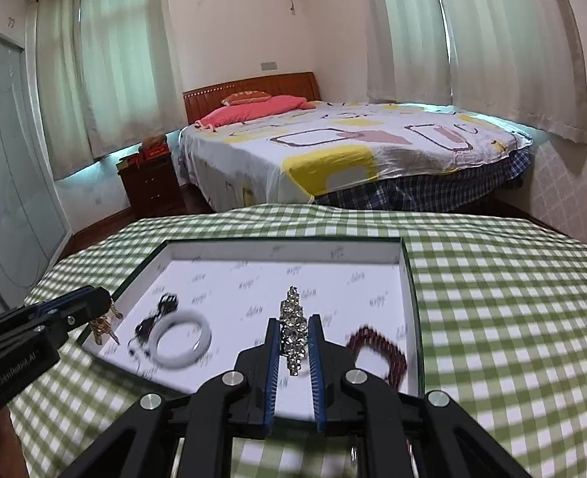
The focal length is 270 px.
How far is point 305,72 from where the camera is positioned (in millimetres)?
2521

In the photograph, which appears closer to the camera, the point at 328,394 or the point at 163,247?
the point at 328,394

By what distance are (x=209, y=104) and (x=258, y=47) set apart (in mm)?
818

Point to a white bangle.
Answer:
(182, 338)

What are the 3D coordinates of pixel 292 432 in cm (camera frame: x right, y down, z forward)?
(-0.1, 13.7, 15.5)

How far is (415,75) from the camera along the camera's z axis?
4.666 feet

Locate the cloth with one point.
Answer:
(520, 332)

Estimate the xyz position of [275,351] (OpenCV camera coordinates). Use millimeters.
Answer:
(-6, 39, 88)

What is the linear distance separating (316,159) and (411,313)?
39.3 centimetres

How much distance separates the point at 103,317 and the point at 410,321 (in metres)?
0.240

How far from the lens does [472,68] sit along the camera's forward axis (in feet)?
3.426

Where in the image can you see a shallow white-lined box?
(283, 250)

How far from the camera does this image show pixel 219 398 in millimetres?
60

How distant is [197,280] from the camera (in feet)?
1.078

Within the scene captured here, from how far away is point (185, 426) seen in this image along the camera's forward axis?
0.054 m

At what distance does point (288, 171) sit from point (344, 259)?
0.255 metres

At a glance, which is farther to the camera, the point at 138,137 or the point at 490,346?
the point at 138,137

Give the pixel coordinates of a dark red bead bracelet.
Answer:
(380, 348)

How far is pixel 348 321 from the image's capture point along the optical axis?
23.9 centimetres

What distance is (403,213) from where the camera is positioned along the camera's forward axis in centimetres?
45.1

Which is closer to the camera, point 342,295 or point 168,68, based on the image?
point 342,295
